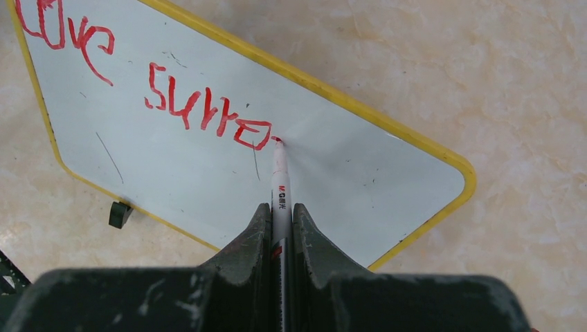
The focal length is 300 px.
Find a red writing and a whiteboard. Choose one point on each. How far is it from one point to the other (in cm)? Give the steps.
Red writing: at (80, 39), depth ≈ 18.3 cm
Whiteboard: at (167, 110), depth ≈ 19.9 cm
Difference across the image ≈ 6.3 cm
Depth difference = 19.9 − 18.3 = 1.6 cm
Total distance = √(difference across the image² + depth difference²) = √(6.3² + 1.6²) = 6.5 cm
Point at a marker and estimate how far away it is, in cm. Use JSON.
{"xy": [282, 231], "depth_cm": 10.9}
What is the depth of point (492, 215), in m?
0.339
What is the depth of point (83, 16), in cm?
17.1
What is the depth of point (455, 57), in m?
0.341
